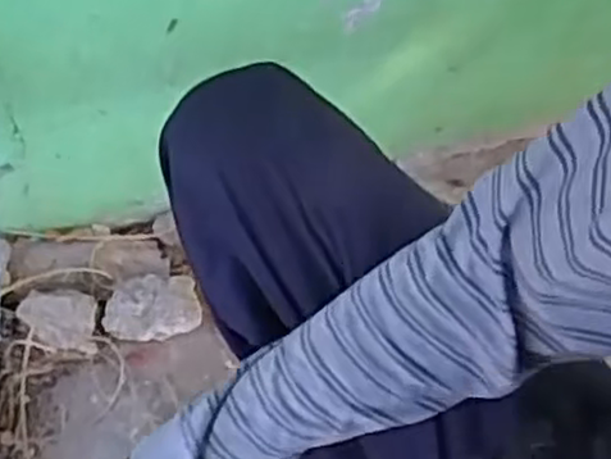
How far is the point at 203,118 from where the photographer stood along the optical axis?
606 millimetres

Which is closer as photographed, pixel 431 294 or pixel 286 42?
pixel 431 294

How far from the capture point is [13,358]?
3.292 feet

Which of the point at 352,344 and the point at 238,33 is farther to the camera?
the point at 238,33

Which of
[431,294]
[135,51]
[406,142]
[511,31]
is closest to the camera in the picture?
[431,294]

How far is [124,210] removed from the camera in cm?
106.3

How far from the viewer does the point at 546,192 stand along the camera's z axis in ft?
1.449

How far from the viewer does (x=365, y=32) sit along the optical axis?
899 millimetres

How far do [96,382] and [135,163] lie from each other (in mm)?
245

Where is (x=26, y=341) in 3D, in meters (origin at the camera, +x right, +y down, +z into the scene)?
(-0.309, 0.124, 1.002)

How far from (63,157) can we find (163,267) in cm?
18.5

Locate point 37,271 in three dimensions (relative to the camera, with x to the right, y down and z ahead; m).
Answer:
(-0.306, 0.048, 1.036)

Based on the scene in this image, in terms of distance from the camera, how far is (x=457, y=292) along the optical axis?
19.72 inches

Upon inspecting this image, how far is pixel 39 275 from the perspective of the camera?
3.271 feet

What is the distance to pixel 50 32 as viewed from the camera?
0.791 m

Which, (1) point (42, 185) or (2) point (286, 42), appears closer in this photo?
(2) point (286, 42)

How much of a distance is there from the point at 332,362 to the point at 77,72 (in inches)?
17.74

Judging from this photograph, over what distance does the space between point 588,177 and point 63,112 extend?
605 mm

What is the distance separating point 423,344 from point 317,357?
0.207 ft

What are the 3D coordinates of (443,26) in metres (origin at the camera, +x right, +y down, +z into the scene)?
(0.139, -0.205, 0.929)

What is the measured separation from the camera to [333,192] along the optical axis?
591mm

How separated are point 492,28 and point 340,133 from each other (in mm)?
406

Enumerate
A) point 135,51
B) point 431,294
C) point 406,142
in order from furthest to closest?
point 406,142 → point 135,51 → point 431,294
